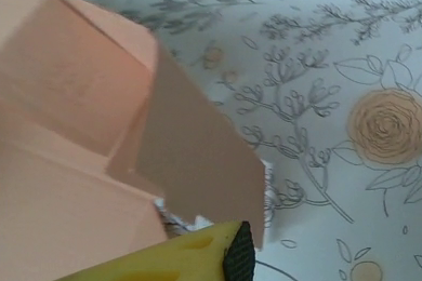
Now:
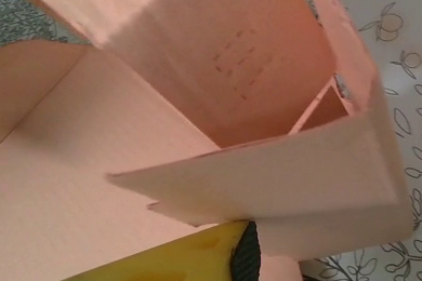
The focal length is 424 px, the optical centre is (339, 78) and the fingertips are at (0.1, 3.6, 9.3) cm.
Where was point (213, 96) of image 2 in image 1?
[52, 106]
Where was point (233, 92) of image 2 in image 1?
[68, 102]
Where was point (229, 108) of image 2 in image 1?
[68, 113]
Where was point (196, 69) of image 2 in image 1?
[33, 91]
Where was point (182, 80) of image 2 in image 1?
[24, 98]
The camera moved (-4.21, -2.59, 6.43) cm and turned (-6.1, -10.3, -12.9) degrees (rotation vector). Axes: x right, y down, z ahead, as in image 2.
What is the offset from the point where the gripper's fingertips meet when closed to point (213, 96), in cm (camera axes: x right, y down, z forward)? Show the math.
In image 1: (52, 106)
Lens distortion: small
With the camera's turn undone = (52, 106) rotated by (6.1, 10.3, 12.9) degrees = (156, 10)
Disparity in y = 10 - 96 = -86 px
Pixels from centre = 10 - 78 = -68 px
Depth = (focal length × move down - pixels from centre × move ahead) / disparity = (424 × (-2.59) - (-68) × 6.43) / (-86) = (-1098.16 - (-437.24)) / (-86) = -660.92 / (-86) = 7.7 cm
Right of the camera = (x - centre x) × depth / focal length = (213 - 339) × 7.7 / 424 = -2.3 cm
Down from the camera = (y - centre y) × depth / focal length = (96 - 78) × 7.7 / 424 = 0.3 cm
From the fingertips = (right, down, depth) - fingertips = (-2.3, 0.3, 7.7) - (0.1, 3.6, 9.3) = (-2.4, -3.3, -1.6) cm
Would closing now pinch that exact spot? no
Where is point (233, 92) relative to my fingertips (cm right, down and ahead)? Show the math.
In image 1: (68, 102)
Lens distortion: small
With the camera's turn undone = (68, 102) rotated by (6.1, 10.3, 12.9) degrees = (170, 9)
Disparity in y = 9 - 92 = -83 px
Pixels from centre = 9 - 78 = -69 px
Depth = (focal length × move down - pixels from centre × move ahead) / disparity = (424 × (-2.59) - (-69) × 6.43) / (-83) = (-1098.16 - (-443.67)) / (-83) = -654.49 / (-83) = 7.9 cm
Right of the camera = (x - centre x) × depth / focal length = (233 - 339) × 7.9 / 424 = -2.0 cm
Down from the camera = (y - centre y) × depth / focal length = (92 - 78) × 7.9 / 424 = 0.3 cm
From the fingertips = (right, down, depth) - fingertips = (-2.0, 0.3, 7.9) - (0.1, 3.6, 9.3) = (-2.1, -3.3, -1.4) cm
Would closing now pinch that exact spot? no
